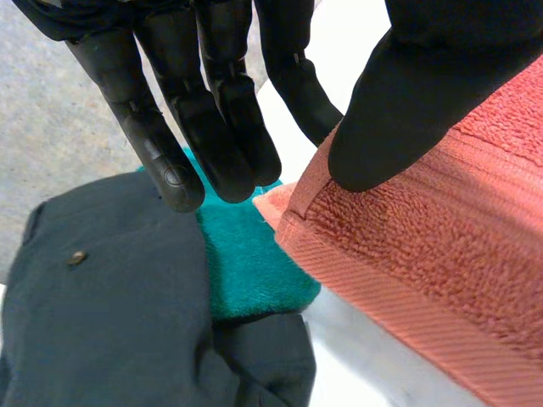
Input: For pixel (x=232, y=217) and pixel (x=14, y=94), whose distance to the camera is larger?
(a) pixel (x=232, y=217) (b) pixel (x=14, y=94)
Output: b
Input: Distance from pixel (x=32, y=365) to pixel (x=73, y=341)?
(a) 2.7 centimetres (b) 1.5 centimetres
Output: a
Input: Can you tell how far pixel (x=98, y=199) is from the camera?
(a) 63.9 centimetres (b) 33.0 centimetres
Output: b
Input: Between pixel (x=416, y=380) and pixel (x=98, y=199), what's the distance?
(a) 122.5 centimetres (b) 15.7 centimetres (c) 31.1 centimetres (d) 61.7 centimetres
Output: c
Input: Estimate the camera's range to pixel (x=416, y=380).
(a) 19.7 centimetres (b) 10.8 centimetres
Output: a
